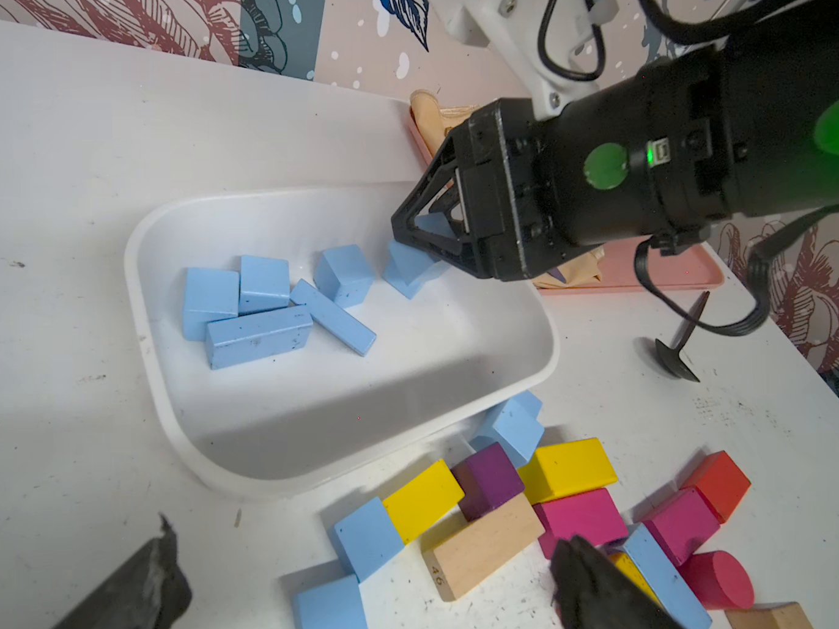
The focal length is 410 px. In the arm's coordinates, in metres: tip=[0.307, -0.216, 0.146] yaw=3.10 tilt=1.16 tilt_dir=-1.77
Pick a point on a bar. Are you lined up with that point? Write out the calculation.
Bar: at (665, 580)
Spot straight below the gripper: (267, 611)
Offset right in the picture: about 0.242 m
Offset up in the picture: about 0.019 m
Picture right, in the arm's axes = (cos(yaw), sin(yaw)) = (cos(3.10), sin(3.10)) = (-0.999, 0.042)
Picture up, in the arm's axes = (-sin(yaw), cos(yaw)) = (-0.042, -0.999)
Move = offset right * picture right + offset up * picture up = 0.242 * (-0.999, 0.042) + 0.019 * (-0.042, -0.999) = (-0.243, -0.009) m
Target = tip + move = (0.307, -0.216) + (-0.243, -0.009) = (0.064, -0.225) m
Length of the move = sqrt((-0.243)^2 + (-0.009)^2) = 0.243 m
Lined up (within 0.02 m)? 0.243 >= 0.02, so no
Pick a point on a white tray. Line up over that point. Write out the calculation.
White tray: at (153, 370)
Spot straight below the gripper: (267, 611)
Offset right in the picture: about -0.068 m
Offset up in the picture: about 0.072 m
Picture right, in the arm's axes = (cos(yaw), sin(yaw)) = (cos(3.10), sin(3.10)) = (-0.999, 0.042)
Picture up, in the arm's axes = (-sin(yaw), cos(yaw)) = (-0.042, -0.999)
Move = offset right * picture right + offset up * picture up = -0.068 * (-0.999, 0.042) + 0.072 * (-0.042, -0.999) = (0.065, -0.075) m
Target = tip + move = (0.307, -0.216) + (0.065, -0.075) = (0.372, -0.291) m
Length of the move = sqrt(0.065^2 + (-0.075)^2) = 0.099 m
Lined up already (within 0.02 m)? 0.099 >= 0.02, so no
